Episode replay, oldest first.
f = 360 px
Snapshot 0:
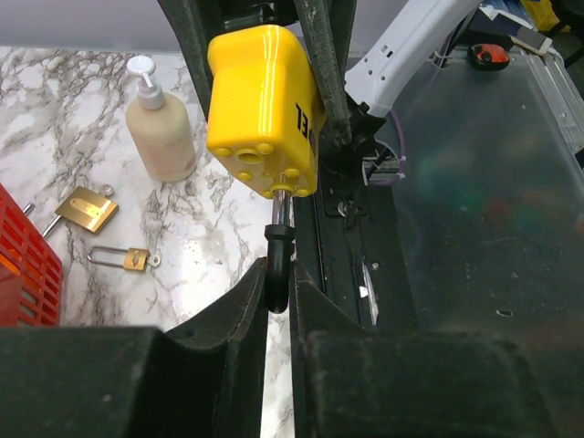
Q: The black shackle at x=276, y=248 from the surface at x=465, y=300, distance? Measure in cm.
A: Just about 46.8 centimetres.
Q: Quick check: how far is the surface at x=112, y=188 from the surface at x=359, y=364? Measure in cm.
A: Roughly 57.0 centimetres in a straight line.
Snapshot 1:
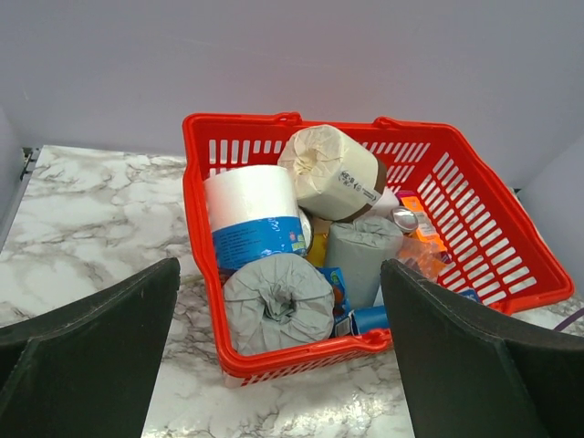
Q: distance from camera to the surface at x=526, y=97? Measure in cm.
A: That's 73.0 centimetres.
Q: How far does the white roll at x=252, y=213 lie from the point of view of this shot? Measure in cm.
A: I'd estimate 38.5 centimetres.
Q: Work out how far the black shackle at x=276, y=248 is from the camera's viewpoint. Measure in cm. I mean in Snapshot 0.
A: Looks like 13.3 centimetres.
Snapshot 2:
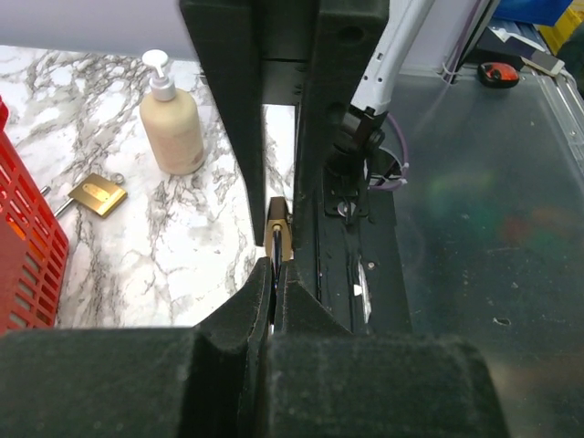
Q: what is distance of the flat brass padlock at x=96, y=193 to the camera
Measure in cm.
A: The depth is 51.9 centimetres.
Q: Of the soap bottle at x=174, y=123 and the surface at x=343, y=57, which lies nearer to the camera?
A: Going with the surface at x=343, y=57.
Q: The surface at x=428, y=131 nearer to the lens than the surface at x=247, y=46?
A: no
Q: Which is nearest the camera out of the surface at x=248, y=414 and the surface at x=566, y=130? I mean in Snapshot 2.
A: The surface at x=248, y=414 is closer.
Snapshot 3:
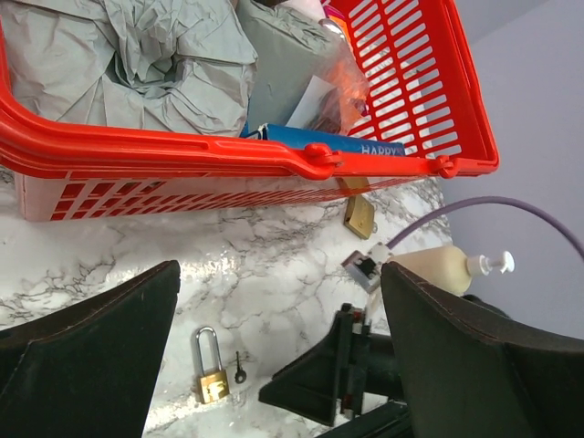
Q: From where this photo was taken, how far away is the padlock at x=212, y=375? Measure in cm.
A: Depth: 36.5 centimetres.
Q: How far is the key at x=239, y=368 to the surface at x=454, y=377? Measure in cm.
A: It's about 35.3 centimetres.
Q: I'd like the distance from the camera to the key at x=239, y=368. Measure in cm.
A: The camera is 39.5 centimetres from the key at x=239, y=368.
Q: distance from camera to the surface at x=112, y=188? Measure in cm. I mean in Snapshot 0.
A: Looks like 52.6 centimetres.
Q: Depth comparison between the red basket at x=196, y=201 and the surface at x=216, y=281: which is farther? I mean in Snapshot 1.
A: The red basket at x=196, y=201, by depth.
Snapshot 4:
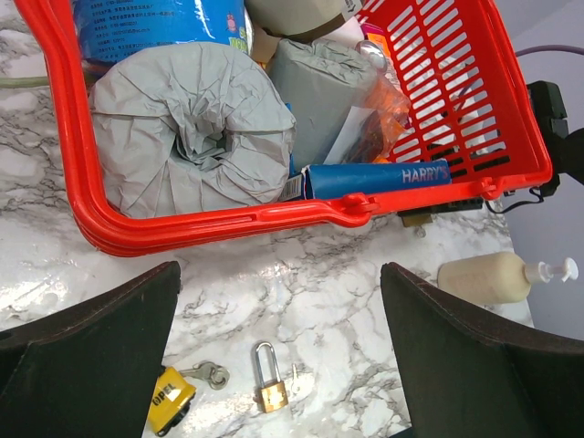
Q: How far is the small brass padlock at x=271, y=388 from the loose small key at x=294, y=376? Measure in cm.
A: They're about 3.7 centimetres apart.
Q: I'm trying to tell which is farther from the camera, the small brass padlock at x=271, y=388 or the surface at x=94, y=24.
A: The small brass padlock at x=271, y=388 is further.
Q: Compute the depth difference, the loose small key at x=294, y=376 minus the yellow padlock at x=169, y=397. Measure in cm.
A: It's 10.1 centimetres farther away.
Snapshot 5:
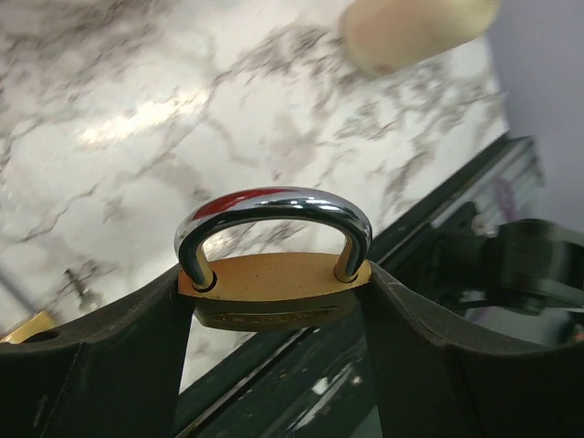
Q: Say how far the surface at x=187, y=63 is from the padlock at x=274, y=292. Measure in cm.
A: 21.4 centimetres
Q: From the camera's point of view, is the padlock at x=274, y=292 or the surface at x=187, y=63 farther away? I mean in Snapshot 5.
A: the surface at x=187, y=63
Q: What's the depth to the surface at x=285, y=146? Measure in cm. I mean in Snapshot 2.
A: Approximately 62.2 centimetres.
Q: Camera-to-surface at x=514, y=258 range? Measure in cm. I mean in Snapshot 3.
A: It's 75.6 centimetres away.
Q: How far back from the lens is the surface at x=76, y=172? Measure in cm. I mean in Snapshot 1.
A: Somewhere near 64.0 centimetres.
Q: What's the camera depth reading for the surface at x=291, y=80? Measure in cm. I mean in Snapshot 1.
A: Its depth is about 63.0 centimetres.
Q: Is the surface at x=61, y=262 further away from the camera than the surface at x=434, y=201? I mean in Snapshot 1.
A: no
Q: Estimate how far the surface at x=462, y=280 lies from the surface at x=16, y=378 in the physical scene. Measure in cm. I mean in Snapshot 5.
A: Roughly 41.3 centimetres.
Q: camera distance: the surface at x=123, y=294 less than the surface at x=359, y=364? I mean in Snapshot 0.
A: no
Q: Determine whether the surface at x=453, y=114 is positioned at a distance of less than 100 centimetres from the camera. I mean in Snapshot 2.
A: yes
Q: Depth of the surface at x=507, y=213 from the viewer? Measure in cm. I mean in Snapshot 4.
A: 82.2 centimetres, roughly.
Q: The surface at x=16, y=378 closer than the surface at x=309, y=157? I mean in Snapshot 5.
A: yes
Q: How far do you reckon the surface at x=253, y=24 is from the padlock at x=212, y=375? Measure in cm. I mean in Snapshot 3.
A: About 33.5 centimetres apart.
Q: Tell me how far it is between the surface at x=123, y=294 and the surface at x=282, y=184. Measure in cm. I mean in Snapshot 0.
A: About 41.7 centimetres, straight-line.
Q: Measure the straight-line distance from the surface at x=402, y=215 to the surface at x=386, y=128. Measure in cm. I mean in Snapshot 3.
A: approx 26.2 centimetres
